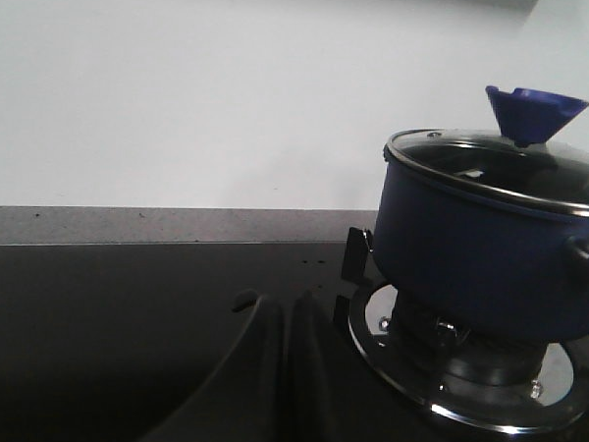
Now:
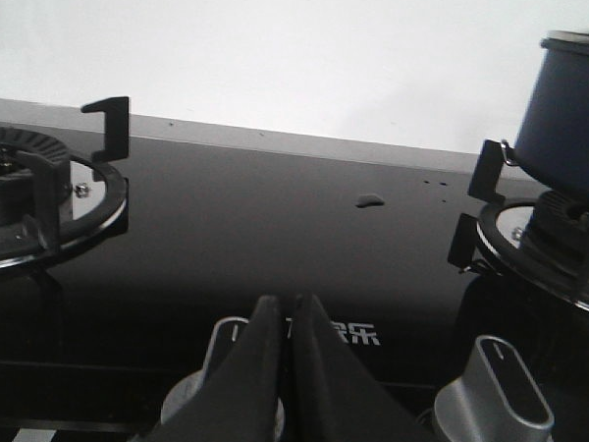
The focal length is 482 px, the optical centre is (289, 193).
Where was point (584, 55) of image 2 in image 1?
[414, 181]
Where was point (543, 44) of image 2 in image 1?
[385, 157]
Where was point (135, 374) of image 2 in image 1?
out of view
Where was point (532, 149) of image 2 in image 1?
[383, 255]
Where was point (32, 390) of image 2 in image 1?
out of view
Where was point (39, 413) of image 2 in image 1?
out of view
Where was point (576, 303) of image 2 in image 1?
[430, 407]
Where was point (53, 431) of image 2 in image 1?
out of view
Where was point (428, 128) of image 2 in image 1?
[310, 190]
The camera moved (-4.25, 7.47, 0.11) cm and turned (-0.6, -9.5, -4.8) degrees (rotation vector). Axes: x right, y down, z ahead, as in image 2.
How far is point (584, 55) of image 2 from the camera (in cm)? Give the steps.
Match in image 1: (414, 181)
Lens distortion: small
Corrected for the turn = (414, 181) rotated by (0.6, 9.5, 4.8) degrees = (505, 190)
Shift in y = 190 - 55 = 135 px
Pixels from centre = 190 - 193 = -3 px
Depth = (focal length * move down - pixels from centre * move ahead) / shift = (482 * 7.47 - (-3) * 0.11) / 135 = (3600.54 - (-0.33)) / 135 = 3600.87 / 135 = 26.7 cm
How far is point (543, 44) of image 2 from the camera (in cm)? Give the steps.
Match in image 1: (385, 157)
Lens distortion: small
Corrected for the turn = (385, 157) rotated by (0.6, 9.5, 4.8) degrees = (475, 162)
Shift in y = 162 - 44 = 118 px
Pixels from centre = 162 - 193 = -31 px
Depth = (focal length * move down - pixels from centre * move ahead) / shift = (482 * 7.47 - (-31) * 0.11) / 118 = (3600.54 - (-3.41)) / 118 = 3603.95 / 118 = 30.5 cm
